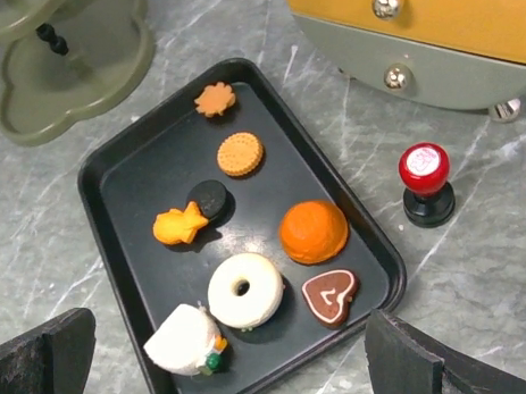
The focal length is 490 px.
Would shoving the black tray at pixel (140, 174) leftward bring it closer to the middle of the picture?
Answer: no
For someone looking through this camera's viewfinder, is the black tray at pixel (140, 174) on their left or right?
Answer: left
